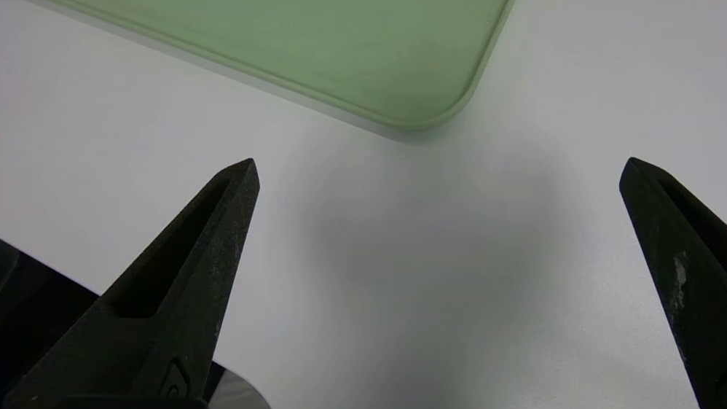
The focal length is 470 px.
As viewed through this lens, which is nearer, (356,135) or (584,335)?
(584,335)

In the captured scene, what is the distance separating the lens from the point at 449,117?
23.9 cm

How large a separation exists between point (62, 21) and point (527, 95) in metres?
0.300

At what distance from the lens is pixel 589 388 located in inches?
7.88

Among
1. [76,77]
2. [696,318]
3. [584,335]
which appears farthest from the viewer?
[76,77]

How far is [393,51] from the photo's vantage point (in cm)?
25.7

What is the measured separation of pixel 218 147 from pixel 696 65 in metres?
0.253

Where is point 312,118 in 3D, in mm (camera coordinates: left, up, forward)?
(28, 47, 261)

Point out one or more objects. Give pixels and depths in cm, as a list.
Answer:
- green tray [291,2]: 27.9 cm

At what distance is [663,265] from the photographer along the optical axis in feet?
0.297

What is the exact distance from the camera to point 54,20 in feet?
1.051

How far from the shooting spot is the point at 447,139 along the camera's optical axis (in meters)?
0.240

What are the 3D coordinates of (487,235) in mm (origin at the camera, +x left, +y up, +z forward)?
(-60, -15, 225)

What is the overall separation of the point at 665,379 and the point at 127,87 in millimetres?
324

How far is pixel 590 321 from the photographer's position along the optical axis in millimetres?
206

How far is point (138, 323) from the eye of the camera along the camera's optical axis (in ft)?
0.243

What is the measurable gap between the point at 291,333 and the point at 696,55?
0.799ft

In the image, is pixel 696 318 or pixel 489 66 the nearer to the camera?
pixel 696 318
